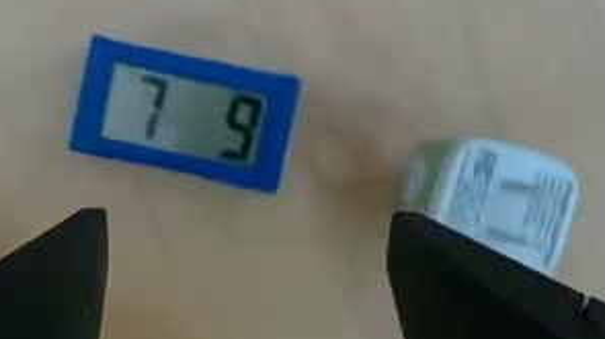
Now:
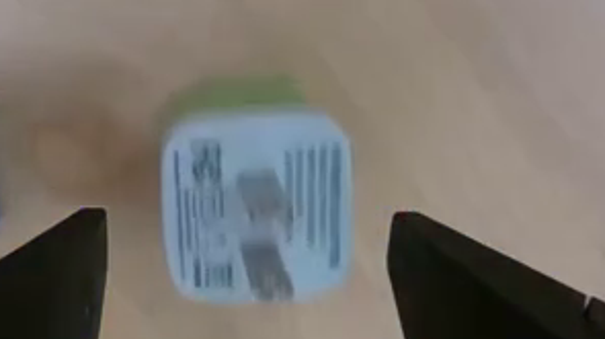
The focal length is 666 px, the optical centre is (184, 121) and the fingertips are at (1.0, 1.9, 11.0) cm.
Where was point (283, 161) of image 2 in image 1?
[534, 180]
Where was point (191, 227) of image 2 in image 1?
[457, 205]
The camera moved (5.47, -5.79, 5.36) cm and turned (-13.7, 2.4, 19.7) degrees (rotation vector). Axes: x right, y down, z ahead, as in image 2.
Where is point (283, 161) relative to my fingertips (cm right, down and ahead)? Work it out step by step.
Match in image 1: (534, 180)
Lens distortion: small
Corrected for the turn = (534, 180) rotated by (13.7, -2.4, -19.7) degrees = (481, -95)
Parallax in y = -95 - 161 = -256 px
Pixels from centre = -95 - 121 = -216 px
Depth = (focal length * move down - pixels from centre * move ahead) / parallax = (666 * (-5.79) - (-216) * 5.36) / (-256) = (-3856.14 - (-1157.76)) / (-256) = -2698.38 / (-256) = 10.5 cm
Right of the camera = (x - centre x) * depth / focal length = (283 - 184) * 10.5 / 666 = 1.6 cm
Down from the camera = (y - centre y) * depth / focal length = (161 - 121) * 10.5 / 666 = 0.6 cm
From the fingertips = (right, down, depth) - fingertips = (1.6, 0.6, 10.5) - (1.0, 1.9, 11.0) = (0.6, -1.3, -0.5) cm
Between the fingers? maybe
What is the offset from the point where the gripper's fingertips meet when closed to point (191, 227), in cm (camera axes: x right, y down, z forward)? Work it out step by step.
Match in image 1: (457, 205)
Lens distortion: small
Corrected for the turn = (457, 205) rotated by (13.7, -2.4, -19.7) degrees = (414, -44)
Parallax in y = -44 - 227 = -271 px
Pixels from centre = -44 - 121 = -165 px
Depth = (focal length * move down - pixels from centre * move ahead) / parallax = (666 * (-5.79) - (-165) * 5.36) / (-271) = (-3856.14 - (-884.4)) / (-271) = -2971.74 / (-271) = 11.0 cm
Right of the camera = (x - centre x) * depth / focal length = (191 - 184) * 11.0 / 666 = 0.1 cm
Down from the camera = (y - centre y) * depth / focal length = (227 - 121) * 11.0 / 666 = 1.8 cm
From the fingertips = (right, down, depth) - fingertips = (0.1, 1.8, 11.0) - (1.0, 1.9, 11.0) = (-0.9, -0.1, 0.0) cm
Between the fingers? yes
